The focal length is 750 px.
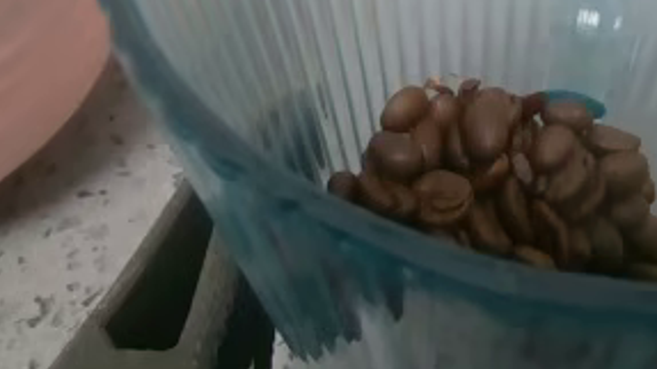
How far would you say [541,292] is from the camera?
0.149 feet

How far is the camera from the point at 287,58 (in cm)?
11.3

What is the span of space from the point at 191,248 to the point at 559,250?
0.054 metres

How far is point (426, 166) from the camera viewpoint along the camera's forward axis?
113 mm

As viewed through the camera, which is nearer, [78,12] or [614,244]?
[614,244]

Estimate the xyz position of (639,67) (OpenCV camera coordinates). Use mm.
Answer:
(61, -23, 136)

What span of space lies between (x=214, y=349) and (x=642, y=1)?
0.098 m

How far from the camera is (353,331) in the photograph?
0.216ft

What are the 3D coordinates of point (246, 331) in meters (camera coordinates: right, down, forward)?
(-0.009, 0.018, 0.093)

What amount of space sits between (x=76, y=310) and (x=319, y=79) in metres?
0.086

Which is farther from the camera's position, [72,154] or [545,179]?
[72,154]

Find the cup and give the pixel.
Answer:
(626, 154)

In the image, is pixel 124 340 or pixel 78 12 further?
pixel 78 12

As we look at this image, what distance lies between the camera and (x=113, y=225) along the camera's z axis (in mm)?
188

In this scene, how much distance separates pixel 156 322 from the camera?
8.8 centimetres

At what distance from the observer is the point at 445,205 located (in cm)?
11.0

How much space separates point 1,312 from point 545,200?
0.125 m

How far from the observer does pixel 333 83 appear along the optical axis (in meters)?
0.127
